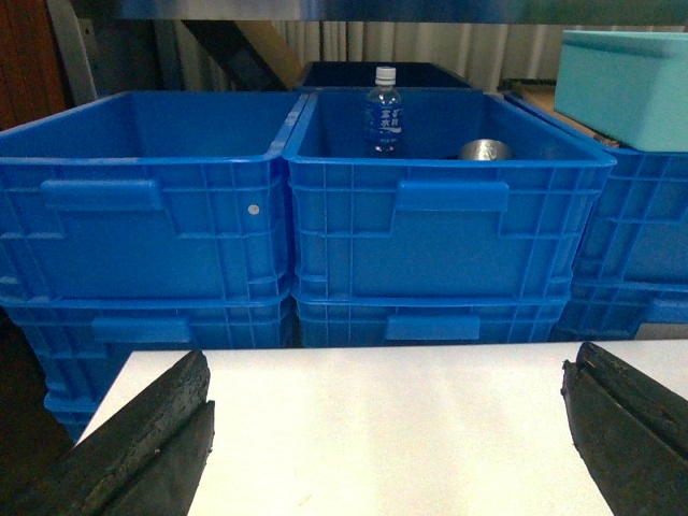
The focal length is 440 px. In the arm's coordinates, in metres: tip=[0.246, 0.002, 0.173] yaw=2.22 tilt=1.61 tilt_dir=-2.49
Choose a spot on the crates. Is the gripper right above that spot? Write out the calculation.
Crates: pixel (441, 215)
Going straight down, the gripper lands: below the picture
Error right in the picture ≈ 0.077 m
Error up in the picture ≈ 0.325 m
Picture right, in the arm's axes = (cos(yaw), sin(yaw)) = (cos(2.22), sin(2.22)) = (-0.605, 0.797)
Picture up, in the arm's axes = (-sin(yaw), cos(yaw)) = (-0.797, -0.605)
Move = error right · picture right + error up · picture up = 0.077 · (-0.605, 0.797) + 0.325 · (-0.797, -0.605) = (-0.306, -0.135) m
Goal = tip + move = (0.246, 0.002) + (-0.306, -0.135) = (-0.060, -0.133) m
Distance to move = √((-0.306)² + (-0.135)²) = 0.334 m
Lined up (within 0.02 m)? 0.334 ≥ 0.02, so no
